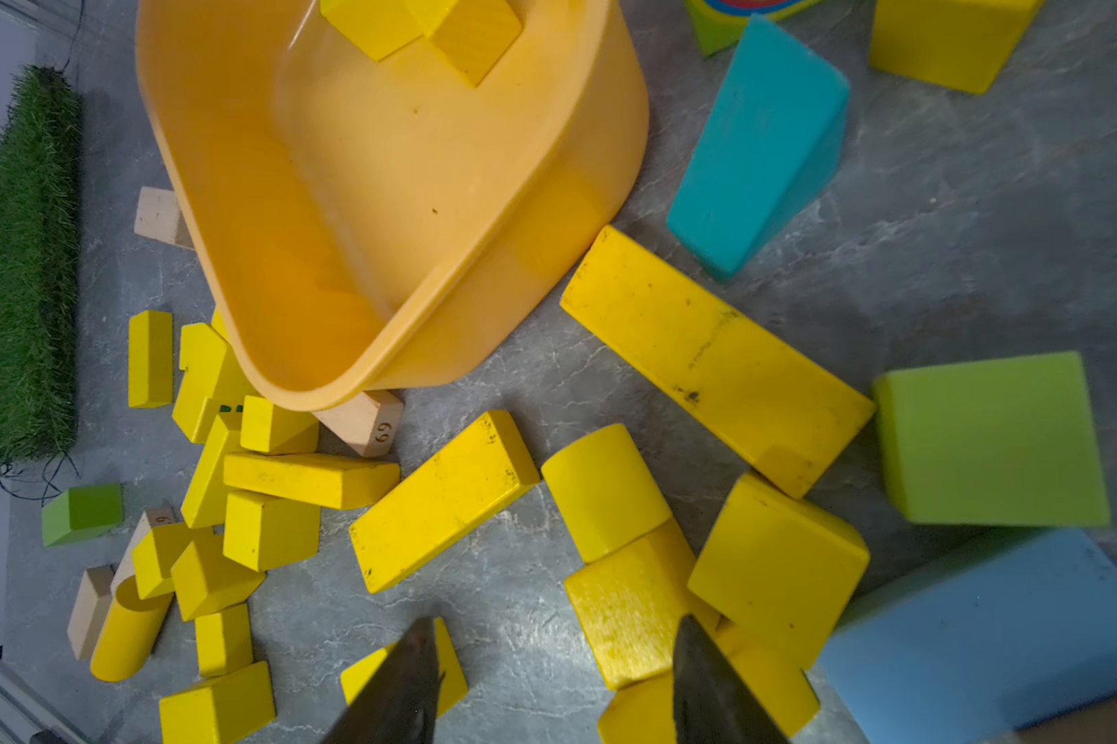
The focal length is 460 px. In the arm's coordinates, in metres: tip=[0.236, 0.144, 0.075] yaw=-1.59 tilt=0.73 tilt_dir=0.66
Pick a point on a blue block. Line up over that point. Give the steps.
Blue block: pixel (997, 653)
Where the gripper would land: (614, 596)
Error right in the image ≈ 0.081 m
Error up in the image ≈ -0.001 m
Image right, in the arm's axes = (cos(yaw), sin(yaw)) = (cos(-1.59), sin(-1.59)) = (-0.019, -1.000)
Image up, in the arm's axes = (-sin(yaw), cos(yaw)) = (1.000, -0.019)
Move = error right × image right + error up × image up = 0.081 × (-0.019, -1.000) + (-0.001) × (1.000, -0.019) = (-0.003, -0.081) m
New position = tip + move = (0.236, 0.144) + (-0.003, -0.081) = (0.233, 0.063) m
Length of the move = √((-0.003)² + (-0.081)²) = 0.081 m
Lined up before moving (within 0.02 m)? 0.081 ≥ 0.02, so no
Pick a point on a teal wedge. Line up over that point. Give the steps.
Teal wedge: pixel (755, 143)
Where the gripper would land: (614, 596)
Error right in the image ≈ 0.038 m
Error up in the image ≈ 0.110 m
Image right, in the arm's axes = (cos(yaw), sin(yaw)) = (cos(-1.59), sin(-1.59)) = (-0.019, -1.000)
Image up, in the arm's axes = (-sin(yaw), cos(yaw)) = (1.000, -0.019)
Move = error right × image right + error up × image up = 0.038 × (-0.019, -1.000) + 0.110 × (1.000, -0.019) = (0.109, -0.040) m
New position = tip + move = (0.236, 0.144) + (0.109, -0.040) = (0.345, 0.104) m
Length of the move = √(0.109² + (-0.040)²) = 0.116 m
Lined up before moving (within 0.02 m)? 0.116 ≥ 0.02, so no
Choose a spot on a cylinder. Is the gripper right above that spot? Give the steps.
Cylinder: pixel (605, 487)
Where the gripper would land: (614, 596)
Error right in the image ≈ -0.005 m
Error up in the image ≈ 0.027 m
Image right, in the arm's axes = (cos(yaw), sin(yaw)) = (cos(-1.59), sin(-1.59)) = (-0.019, -1.000)
Image up, in the arm's axes = (-sin(yaw), cos(yaw)) = (1.000, -0.019)
Move = error right × image right + error up × image up = -0.005 × (-0.019, -1.000) + 0.027 × (1.000, -0.019) = (0.027, 0.004) m
New position = tip + move = (0.236, 0.144) + (0.027, 0.004) = (0.263, 0.148) m
Length of the move = √(0.027² + 0.004²) = 0.027 m
Lined up (within 0.02 m)? 0.027 ≥ 0.02, so no
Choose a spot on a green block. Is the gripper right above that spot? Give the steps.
Green block: pixel (988, 440)
Where the gripper would land: (614, 596)
Error right in the image ≈ 0.078 m
Error up in the image ≈ 0.041 m
Image right, in the arm's axes = (cos(yaw), sin(yaw)) = (cos(-1.59), sin(-1.59)) = (-0.019, -1.000)
Image up, in the arm's axes = (-sin(yaw), cos(yaw)) = (1.000, -0.019)
Move = error right × image right + error up × image up = 0.078 × (-0.019, -1.000) + 0.041 × (1.000, -0.019) = (0.040, -0.079) m
New position = tip + move = (0.236, 0.144) + (0.040, -0.079) = (0.276, 0.065) m
Length of the move = √(0.040² + (-0.079)²) = 0.089 m
Lined up (within 0.02 m)? 0.089 ≥ 0.02, so no
